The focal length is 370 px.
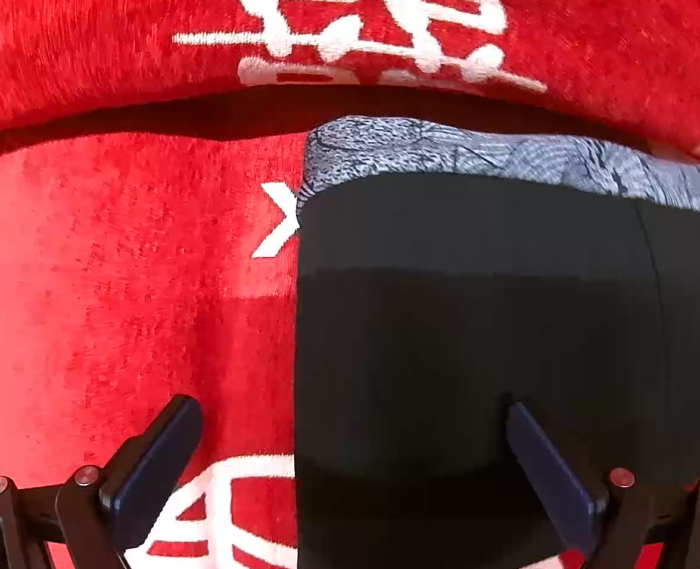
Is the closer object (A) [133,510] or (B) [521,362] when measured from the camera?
(A) [133,510]

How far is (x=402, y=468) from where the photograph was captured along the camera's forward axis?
110 mm

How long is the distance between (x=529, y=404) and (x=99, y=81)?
259 mm

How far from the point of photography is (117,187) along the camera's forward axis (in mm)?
207

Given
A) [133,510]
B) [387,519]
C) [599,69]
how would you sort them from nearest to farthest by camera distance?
1. [133,510]
2. [387,519]
3. [599,69]

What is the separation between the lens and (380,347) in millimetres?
121

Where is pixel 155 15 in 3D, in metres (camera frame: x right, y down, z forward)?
(-0.099, -0.136, 0.130)

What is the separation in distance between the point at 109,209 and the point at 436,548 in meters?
0.257

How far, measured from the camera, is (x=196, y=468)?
0.189 metres

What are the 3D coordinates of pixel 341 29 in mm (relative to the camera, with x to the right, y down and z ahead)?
(-4, -125, 150)

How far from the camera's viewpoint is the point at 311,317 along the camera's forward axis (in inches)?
5.12

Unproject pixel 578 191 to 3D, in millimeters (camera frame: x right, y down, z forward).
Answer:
(104, -43, 141)

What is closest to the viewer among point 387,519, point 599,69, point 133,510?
point 133,510

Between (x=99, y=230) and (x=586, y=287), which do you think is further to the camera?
(x=99, y=230)

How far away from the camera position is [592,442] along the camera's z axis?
112 millimetres

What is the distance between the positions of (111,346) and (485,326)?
20.2 cm

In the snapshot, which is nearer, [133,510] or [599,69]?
[133,510]

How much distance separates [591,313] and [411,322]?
78 millimetres

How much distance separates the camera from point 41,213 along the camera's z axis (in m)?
0.192

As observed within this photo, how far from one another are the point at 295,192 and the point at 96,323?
150 millimetres

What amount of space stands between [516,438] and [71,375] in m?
0.236

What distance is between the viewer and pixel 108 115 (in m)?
0.207

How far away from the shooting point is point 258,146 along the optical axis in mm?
238
